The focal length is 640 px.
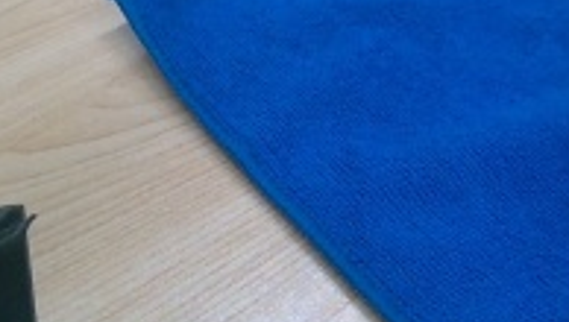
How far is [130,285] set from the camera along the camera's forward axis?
0.171m

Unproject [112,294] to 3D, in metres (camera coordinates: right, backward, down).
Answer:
(-0.047, -0.169, 0.036)

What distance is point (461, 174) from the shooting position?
0.658 ft

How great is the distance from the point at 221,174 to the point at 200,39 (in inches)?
2.16

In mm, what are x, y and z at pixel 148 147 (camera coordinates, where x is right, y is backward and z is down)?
(-43, -198, -4)

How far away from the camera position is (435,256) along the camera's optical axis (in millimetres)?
184

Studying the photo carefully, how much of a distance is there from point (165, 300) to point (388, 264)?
0.063 meters

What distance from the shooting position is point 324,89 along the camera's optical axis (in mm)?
216

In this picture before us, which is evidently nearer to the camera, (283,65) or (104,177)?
(104,177)

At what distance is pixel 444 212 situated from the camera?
192 mm

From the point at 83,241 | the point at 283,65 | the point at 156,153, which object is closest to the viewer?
the point at 83,241

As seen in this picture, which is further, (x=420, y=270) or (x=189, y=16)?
(x=189, y=16)

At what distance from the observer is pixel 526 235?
0.623ft

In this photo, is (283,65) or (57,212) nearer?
(57,212)

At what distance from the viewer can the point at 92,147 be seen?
0.644 feet

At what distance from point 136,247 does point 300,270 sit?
0.154 feet

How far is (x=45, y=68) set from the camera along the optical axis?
213 millimetres

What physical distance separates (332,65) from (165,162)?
0.222 ft

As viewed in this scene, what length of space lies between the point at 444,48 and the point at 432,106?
28mm

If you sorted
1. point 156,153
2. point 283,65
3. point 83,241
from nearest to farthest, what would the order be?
point 83,241, point 156,153, point 283,65

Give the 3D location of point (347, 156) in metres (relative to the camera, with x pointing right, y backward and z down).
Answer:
(0.019, -0.201, -0.001)

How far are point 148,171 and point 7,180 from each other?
0.139 ft

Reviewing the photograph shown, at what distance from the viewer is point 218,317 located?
6.62 inches
